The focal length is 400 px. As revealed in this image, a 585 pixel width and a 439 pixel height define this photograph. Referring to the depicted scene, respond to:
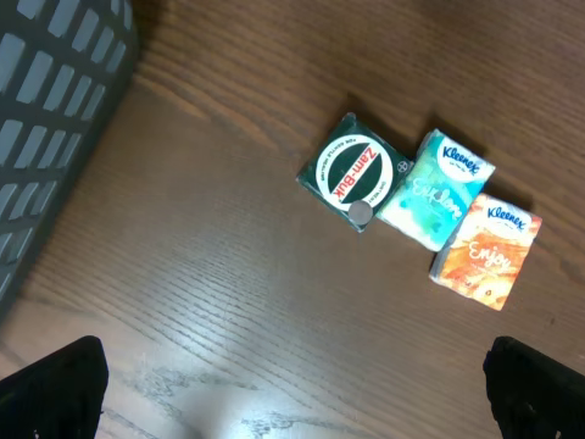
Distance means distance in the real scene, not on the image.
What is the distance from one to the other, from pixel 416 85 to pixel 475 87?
46mm

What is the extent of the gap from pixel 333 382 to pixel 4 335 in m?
0.273

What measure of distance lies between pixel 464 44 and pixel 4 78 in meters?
0.300

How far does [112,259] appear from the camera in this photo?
31.7 cm

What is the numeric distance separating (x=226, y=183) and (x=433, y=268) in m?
0.173

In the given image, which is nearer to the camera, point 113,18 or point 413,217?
point 113,18

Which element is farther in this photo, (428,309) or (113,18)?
(428,309)

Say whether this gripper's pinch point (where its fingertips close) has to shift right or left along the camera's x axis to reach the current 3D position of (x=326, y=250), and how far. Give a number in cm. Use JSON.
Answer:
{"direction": "right", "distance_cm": 2.8}

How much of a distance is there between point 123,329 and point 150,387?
0.171 feet

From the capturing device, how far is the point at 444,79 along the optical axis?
305 millimetres

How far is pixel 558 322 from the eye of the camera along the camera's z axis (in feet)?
1.030

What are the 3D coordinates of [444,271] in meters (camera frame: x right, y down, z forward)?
(0.111, 0.038, 0.289)

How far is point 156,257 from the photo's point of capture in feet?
1.037

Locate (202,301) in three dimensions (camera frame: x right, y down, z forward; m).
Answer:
(-0.072, 0.066, 0.318)

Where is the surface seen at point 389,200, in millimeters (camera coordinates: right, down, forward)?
(70, -14, 285)

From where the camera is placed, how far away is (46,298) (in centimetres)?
31.9

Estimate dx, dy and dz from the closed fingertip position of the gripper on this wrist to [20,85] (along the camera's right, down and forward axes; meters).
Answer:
(-0.126, -0.096, 0.088)

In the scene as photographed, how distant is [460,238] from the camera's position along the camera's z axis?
0.933 feet

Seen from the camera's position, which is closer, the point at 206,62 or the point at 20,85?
the point at 20,85

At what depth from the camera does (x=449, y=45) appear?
0.996 feet

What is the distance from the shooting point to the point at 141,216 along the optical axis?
0.314m

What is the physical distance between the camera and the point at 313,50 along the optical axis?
305mm

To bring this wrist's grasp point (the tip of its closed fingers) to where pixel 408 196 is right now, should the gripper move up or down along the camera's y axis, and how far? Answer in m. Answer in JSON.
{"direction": "up", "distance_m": 0.050}

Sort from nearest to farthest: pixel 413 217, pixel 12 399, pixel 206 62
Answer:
pixel 12 399 < pixel 413 217 < pixel 206 62

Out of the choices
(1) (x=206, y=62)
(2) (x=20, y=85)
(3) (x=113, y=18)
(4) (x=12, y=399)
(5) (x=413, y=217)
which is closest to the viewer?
(4) (x=12, y=399)

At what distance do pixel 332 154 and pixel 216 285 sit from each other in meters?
0.138

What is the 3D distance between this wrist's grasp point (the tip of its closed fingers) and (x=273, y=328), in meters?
0.230
